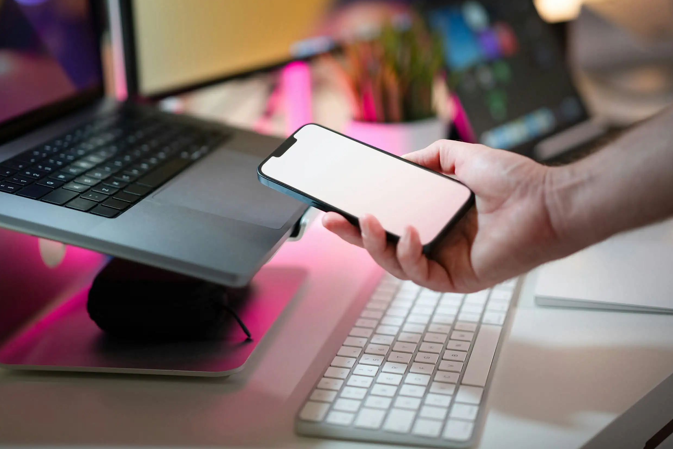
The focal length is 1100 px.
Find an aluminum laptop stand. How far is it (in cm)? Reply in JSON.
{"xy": [65, 328], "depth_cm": 85.3}
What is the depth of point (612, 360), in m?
0.769
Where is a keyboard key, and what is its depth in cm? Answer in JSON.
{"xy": [481, 356], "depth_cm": 77.4}
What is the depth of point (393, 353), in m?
0.783
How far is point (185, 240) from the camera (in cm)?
74.8
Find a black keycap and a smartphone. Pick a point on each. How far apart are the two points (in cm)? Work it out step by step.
Black keycap: at (164, 172), depth: about 85.8 cm
Smartphone: at (365, 184), depth: about 80.1 cm
Gap in the image plane: about 15.3 cm
Depth gap = 85.8 - 80.1 = 5.7 cm
Total distance = sqrt(gap in the image plane^2 + depth gap^2) = sqrt(15.3^2 + 5.7^2) = 16.3 cm
